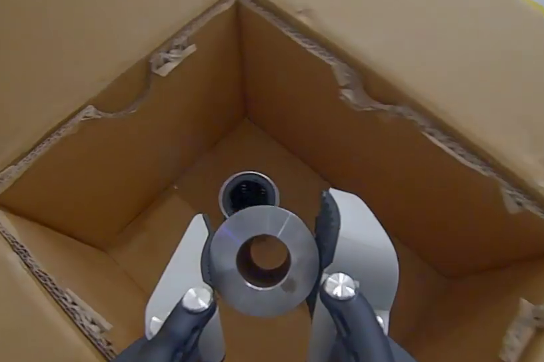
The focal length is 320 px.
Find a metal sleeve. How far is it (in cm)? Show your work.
Pixel: (296, 273)
Edge pixels: (220, 226), (307, 296)
Size in pixels = √((307 - 220)² + (296 - 226)²) = 112 px
Physical size ≈ 3.6 cm
Distance from the camera = focal length × physical size / size in pixels = 320 × 3.6 / 112 = 10.3 cm
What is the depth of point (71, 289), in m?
0.179
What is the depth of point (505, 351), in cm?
16.9
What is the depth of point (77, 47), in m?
0.195
